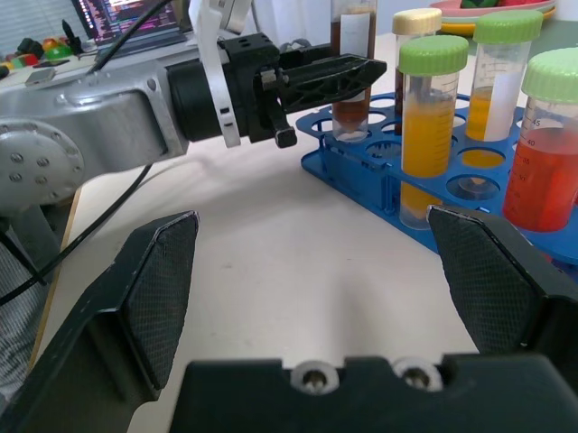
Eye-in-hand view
Work out how far the surface at 509,253 is from the camera's viewpoint. Give it in centimetres. Roughly is fine. Digits only. Answer: 7
Work out how far the surface at 172,271 is from the camera's viewpoint. Give it in centimetres. Roughly is fine. Digits only. Answer: 8
Work out how far the surface at 545,244 is from the camera's viewpoint. Give it in centimetres. Roughly is fine. Digits only. Answer: 16
Work out how far the surface at 371,186 is from the camera's viewpoint. Give it in centimetres. Roughly is fine. Digits only. Answer: 26
Work out how far the surface at 51,142 is from the camera's viewpoint. Give it in centimetres. Roughly is fine. Digits only. Answer: 19
Work out how far the surface at 127,85 is from the camera's viewpoint. Give it in centimetres. Roughly is fine. Digits only. Answer: 20
the surface at 523,394 further than 10cm from cam
Answer yes or no. Answer: No.
